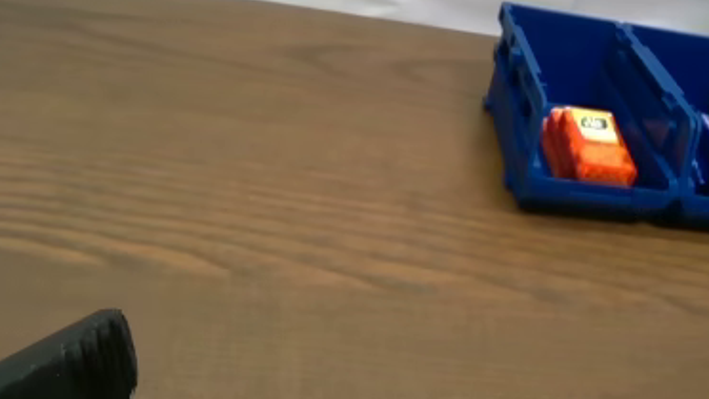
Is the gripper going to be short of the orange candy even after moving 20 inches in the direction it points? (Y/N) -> N
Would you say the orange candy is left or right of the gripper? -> right
